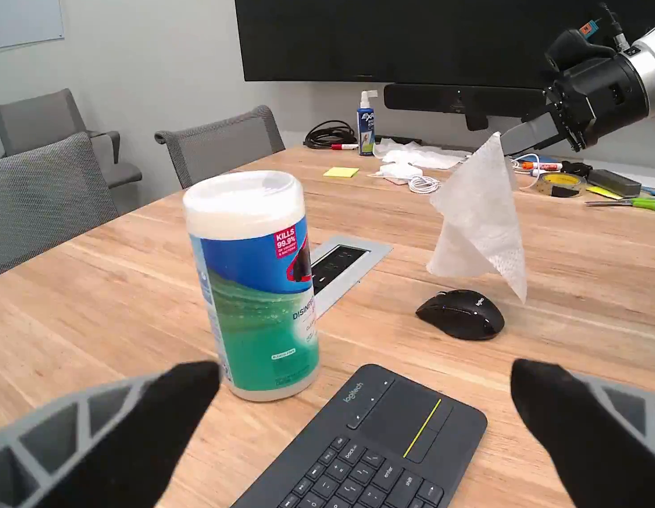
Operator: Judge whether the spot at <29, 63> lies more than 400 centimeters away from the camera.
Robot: no
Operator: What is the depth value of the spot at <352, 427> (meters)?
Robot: Maybe 0.381 meters.
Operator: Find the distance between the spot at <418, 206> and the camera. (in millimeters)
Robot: Around 902 millimeters.
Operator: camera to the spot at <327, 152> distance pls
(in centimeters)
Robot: 139.0 centimeters or so.
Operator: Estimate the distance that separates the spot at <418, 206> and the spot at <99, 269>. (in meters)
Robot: Estimated: 0.617 meters.
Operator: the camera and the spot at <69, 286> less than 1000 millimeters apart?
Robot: yes
